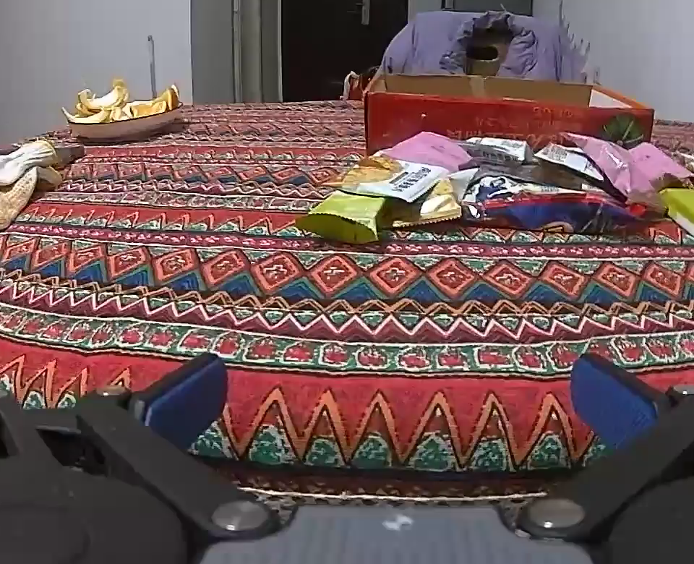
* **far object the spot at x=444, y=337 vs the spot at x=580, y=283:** The spot at x=580, y=283
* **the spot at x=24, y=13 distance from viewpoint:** 2617 millimeters
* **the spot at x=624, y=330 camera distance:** 253 millimeters
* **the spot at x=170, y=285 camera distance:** 316 millimeters
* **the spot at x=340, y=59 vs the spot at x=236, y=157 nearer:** The spot at x=236, y=157
